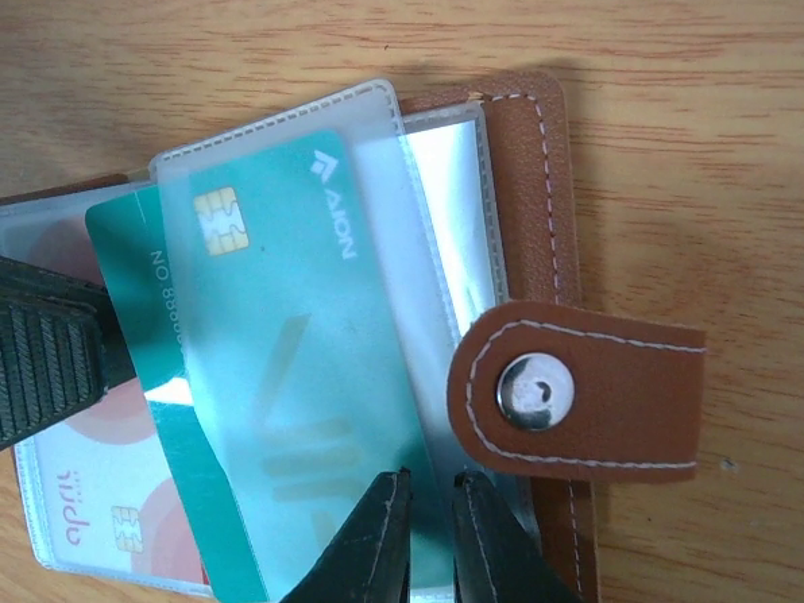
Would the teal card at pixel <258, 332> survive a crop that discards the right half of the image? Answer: yes
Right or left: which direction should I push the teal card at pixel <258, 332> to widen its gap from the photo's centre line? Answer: left
